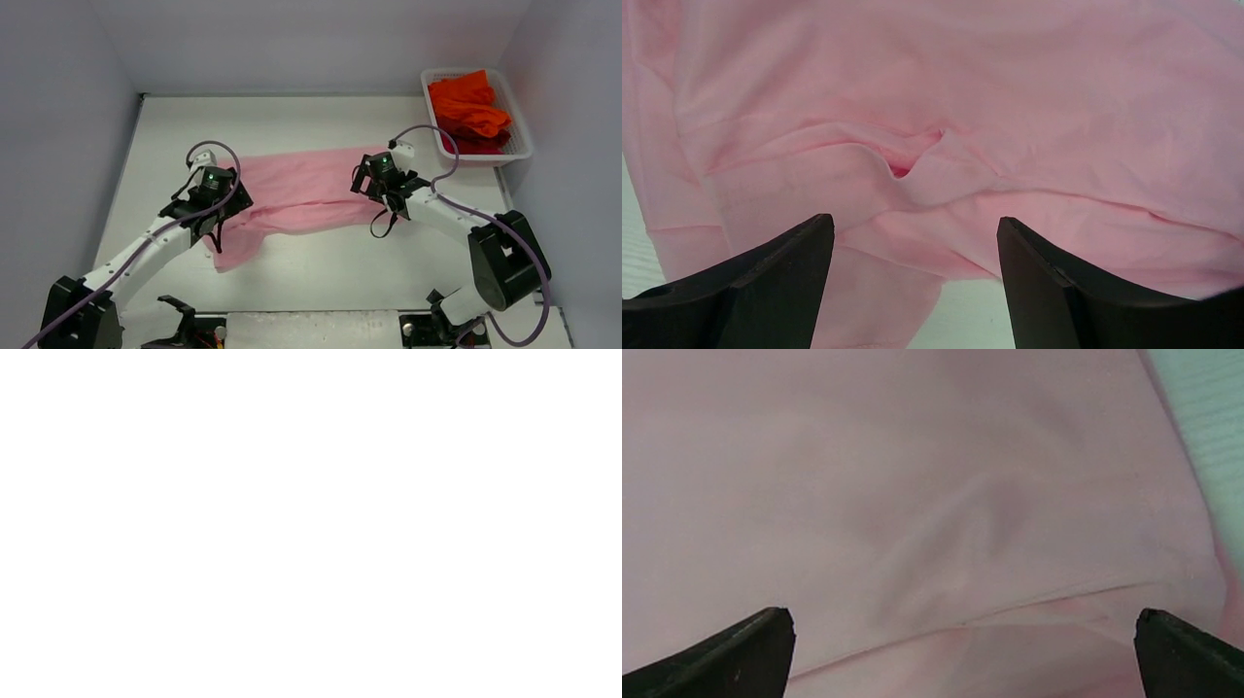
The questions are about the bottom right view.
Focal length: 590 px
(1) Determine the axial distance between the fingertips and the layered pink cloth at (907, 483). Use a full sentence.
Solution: Along where the gripper points, the separation between its tips and the layered pink cloth at (907, 483) is 0.06 meters.
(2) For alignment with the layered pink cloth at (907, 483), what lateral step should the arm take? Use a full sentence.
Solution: Measured sideways from the fingers, the position of the layered pink cloth at (907, 483) is 0.02 meters to the left.
